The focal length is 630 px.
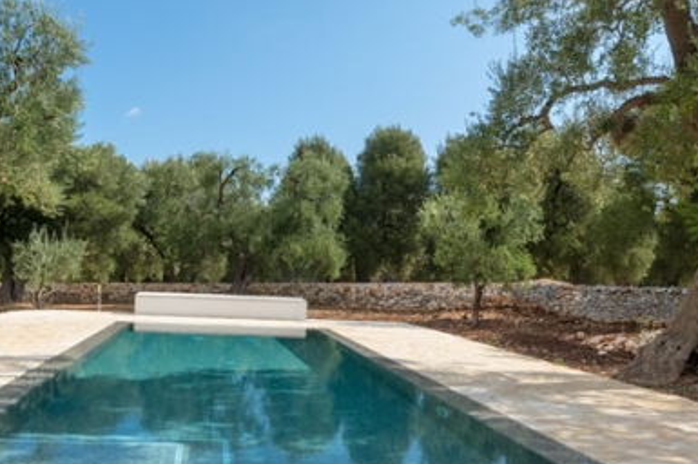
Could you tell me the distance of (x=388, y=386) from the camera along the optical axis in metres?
8.34

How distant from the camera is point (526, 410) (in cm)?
625

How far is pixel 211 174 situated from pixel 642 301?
14.8m

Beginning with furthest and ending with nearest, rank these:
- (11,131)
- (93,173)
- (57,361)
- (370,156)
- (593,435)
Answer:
(370,156)
(93,173)
(11,131)
(57,361)
(593,435)

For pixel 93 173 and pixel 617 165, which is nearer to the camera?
pixel 617 165

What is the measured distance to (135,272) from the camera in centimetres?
2652

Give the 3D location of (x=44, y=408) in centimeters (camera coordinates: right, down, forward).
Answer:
(-303, 176, 584)

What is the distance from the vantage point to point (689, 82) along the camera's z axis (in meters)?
7.39

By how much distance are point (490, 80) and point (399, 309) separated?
14.0 metres

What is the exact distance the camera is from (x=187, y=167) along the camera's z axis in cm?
2376

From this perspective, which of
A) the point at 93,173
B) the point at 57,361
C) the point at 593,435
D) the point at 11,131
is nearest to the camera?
the point at 593,435

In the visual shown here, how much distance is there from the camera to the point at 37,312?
15.4 metres

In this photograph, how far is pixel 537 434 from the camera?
526 cm

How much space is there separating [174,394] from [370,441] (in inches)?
111

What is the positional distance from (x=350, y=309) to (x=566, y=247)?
878 cm

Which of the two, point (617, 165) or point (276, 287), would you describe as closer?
point (617, 165)

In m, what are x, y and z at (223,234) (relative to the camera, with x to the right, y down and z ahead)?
(-4.74, 0.15, 23.35)

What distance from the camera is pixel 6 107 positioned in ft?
34.9

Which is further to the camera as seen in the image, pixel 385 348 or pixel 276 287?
pixel 276 287

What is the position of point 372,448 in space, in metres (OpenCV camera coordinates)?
(0.19, 1.91, 5.46)

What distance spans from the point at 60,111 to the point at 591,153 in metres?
9.09

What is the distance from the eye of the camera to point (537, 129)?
9.47m

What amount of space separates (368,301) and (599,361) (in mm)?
13098
